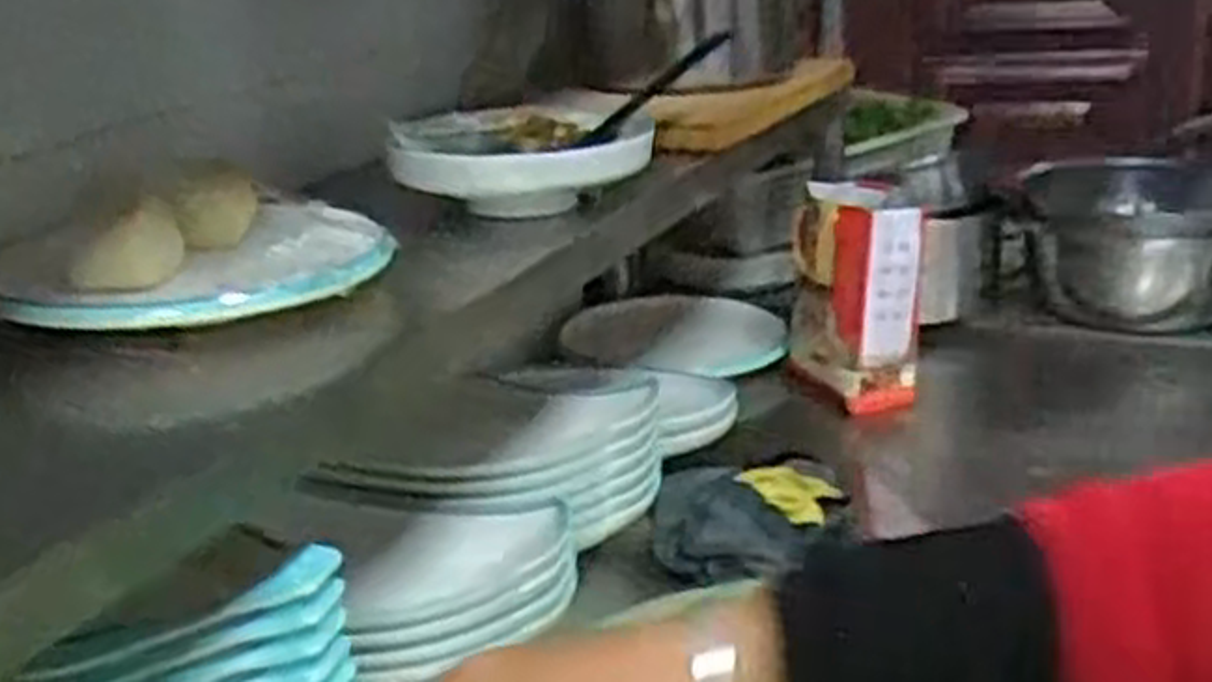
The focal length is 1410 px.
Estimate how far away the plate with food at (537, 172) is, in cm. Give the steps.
Edges: (386, 162), (649, 162)
Actual span ≈ 19.6 cm
Span in pixels = 649 - 386 = 263 px
Distance from the camera = focal length * actual span / span in pixels = 1410 * 19.6 / 263 = 105.1 cm
